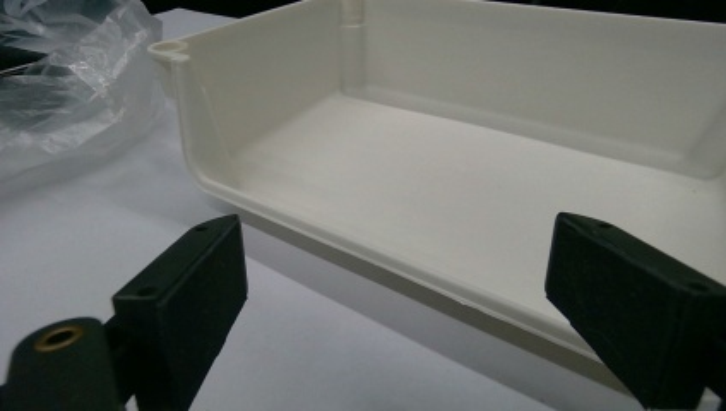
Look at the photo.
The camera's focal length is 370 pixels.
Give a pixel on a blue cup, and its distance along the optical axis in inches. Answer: I don't see a blue cup.
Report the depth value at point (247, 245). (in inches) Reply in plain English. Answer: It's 7.4 in away.
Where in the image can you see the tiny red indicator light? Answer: There isn't a tiny red indicator light in this view.
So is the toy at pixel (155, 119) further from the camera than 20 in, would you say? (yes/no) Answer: I can't find the toy in this picture.
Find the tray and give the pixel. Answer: (480, 172)
